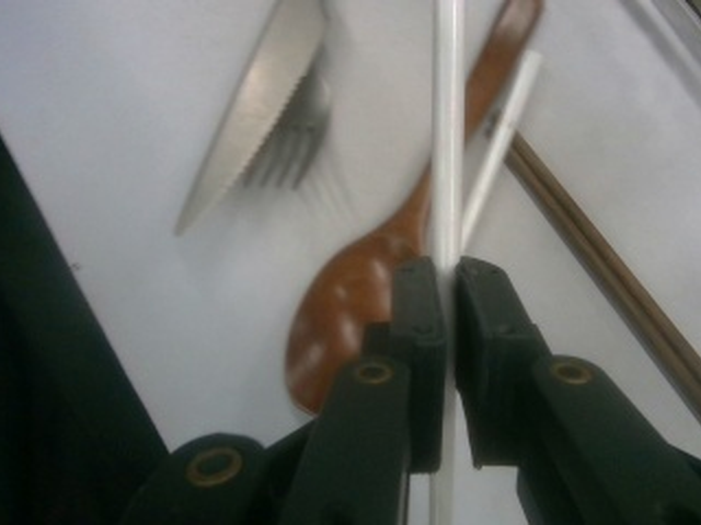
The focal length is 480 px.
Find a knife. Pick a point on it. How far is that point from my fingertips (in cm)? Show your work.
Where the fingertips would meet: pixel (440, 290), depth ≈ 11.2 cm
Knife: pixel (294, 29), depth ≈ 17.3 cm
Ahead = object depth - fingertip depth = 17.3 - 11.2 = 6.1 cm
Right of the fingertips ≈ -4.8 cm
Down from the fingertips ≈ -9.2 cm
Straight-line distance = sqrt(ahead^2 + right^2 + down^2) = sqrt(6.1^2 + (-4.8)^2 + (-9.2)^2) = 12.0 cm
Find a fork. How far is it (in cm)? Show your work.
Position in the image: (281, 160)
Edge pixels: (267, 185), (328, 89)
Size in pixels = sqrt((328 - 267)^2 + (185 - 89)^2) = 114 px
Physical size ≈ 4.5 cm
Depth = focal length * physical size / size in pixels = 480 * 4.5 / 114 = 18.9 cm
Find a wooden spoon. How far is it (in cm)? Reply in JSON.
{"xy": [347, 300], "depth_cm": 15.8}
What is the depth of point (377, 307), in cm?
15.7
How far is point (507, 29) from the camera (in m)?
0.19
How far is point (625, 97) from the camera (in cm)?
19.4
